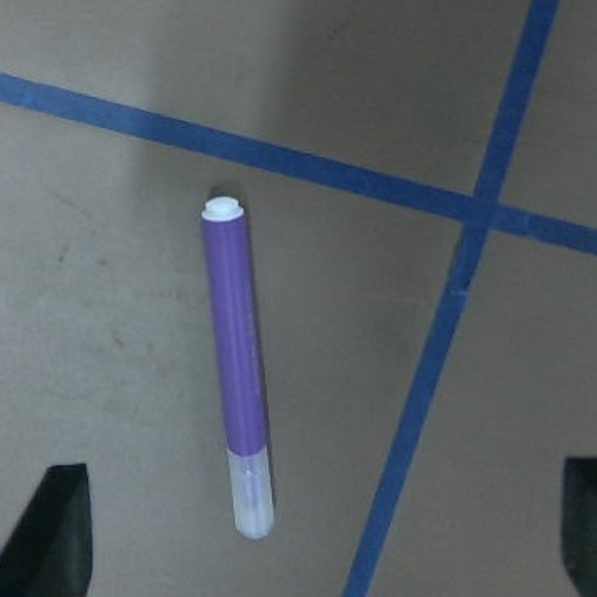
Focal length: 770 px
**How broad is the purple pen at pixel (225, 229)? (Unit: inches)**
0.6 inches

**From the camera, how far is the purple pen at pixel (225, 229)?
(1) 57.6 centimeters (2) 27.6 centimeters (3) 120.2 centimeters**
2

